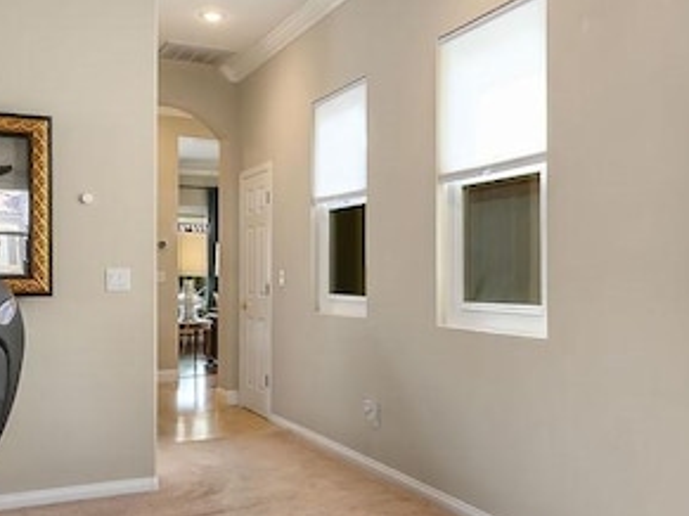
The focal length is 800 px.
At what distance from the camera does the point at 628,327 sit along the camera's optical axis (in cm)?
275

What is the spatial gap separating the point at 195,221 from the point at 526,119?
1133cm

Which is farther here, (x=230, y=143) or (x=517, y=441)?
(x=230, y=143)

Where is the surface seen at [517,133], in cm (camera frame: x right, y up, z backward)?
(75, 54, -345)

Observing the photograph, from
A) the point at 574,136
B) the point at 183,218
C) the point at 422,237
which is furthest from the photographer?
the point at 183,218

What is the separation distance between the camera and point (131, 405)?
4421mm

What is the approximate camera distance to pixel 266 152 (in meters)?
6.33

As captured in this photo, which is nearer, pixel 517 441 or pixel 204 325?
pixel 517 441

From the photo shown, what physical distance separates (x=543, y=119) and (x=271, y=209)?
3.24 meters

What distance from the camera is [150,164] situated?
14.8ft

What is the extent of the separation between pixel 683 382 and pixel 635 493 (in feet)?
1.52

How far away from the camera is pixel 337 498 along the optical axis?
4112 mm

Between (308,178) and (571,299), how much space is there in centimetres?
284

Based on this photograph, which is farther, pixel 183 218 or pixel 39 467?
pixel 183 218

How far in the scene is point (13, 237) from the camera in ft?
13.7

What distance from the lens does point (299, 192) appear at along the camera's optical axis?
571cm

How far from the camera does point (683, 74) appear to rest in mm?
2543

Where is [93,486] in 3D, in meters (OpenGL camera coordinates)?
(-1.30, -1.20, -4.31)

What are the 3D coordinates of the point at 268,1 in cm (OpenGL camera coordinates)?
(-47, 167, -539)

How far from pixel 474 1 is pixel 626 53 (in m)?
1.11

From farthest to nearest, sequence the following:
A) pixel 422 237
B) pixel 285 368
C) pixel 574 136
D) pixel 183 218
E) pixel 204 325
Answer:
1. pixel 183 218
2. pixel 204 325
3. pixel 285 368
4. pixel 422 237
5. pixel 574 136

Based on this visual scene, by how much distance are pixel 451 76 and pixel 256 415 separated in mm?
3566

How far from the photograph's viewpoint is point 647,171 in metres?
2.68
